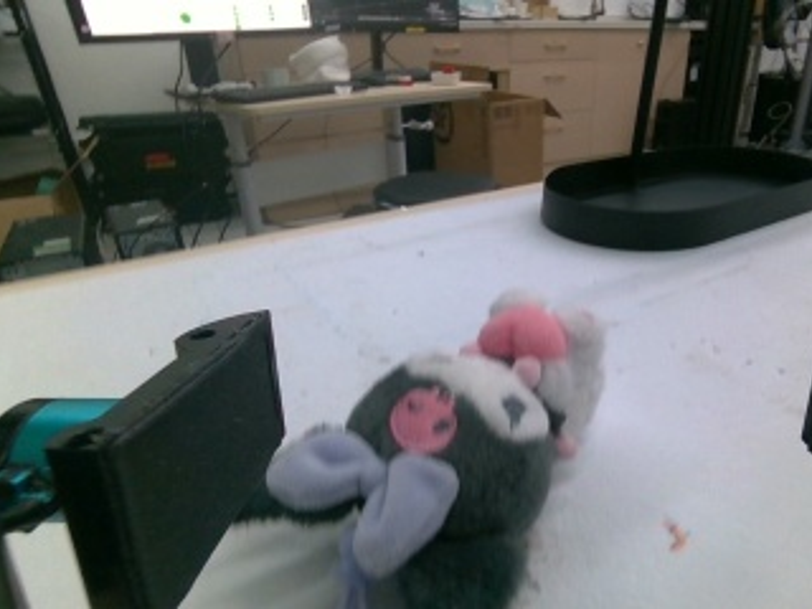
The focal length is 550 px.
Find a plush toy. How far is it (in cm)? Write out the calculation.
Location: (437, 460)
Endpoints: (348, 419), (523, 569)
Apparent size = sqrt((523 - 348)**2 + (569 - 419)**2) = 230 px
True size ~ 6.2 cm
Distance from the camera = focal length * true size / apparent size = 550 * 6.2 / 230 = 14.8 cm
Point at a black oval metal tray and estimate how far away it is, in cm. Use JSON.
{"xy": [678, 196], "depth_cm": 52.8}
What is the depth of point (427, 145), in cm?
255.0
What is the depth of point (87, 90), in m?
2.51
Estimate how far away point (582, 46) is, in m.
2.77
